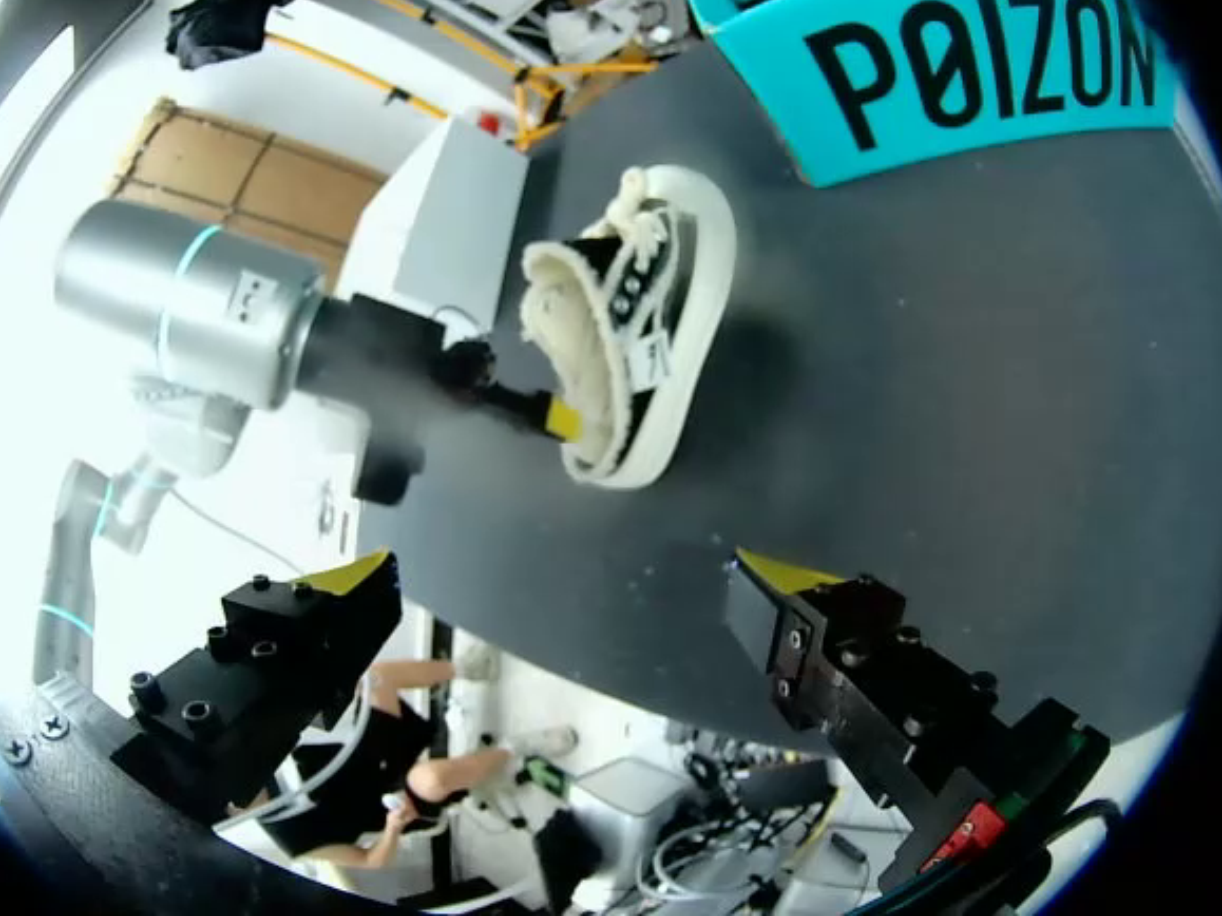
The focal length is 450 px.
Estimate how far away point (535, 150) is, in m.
0.601
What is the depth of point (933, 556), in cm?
16.9
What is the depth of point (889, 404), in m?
0.209
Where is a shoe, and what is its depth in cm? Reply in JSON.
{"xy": [623, 302], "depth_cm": 26.7}
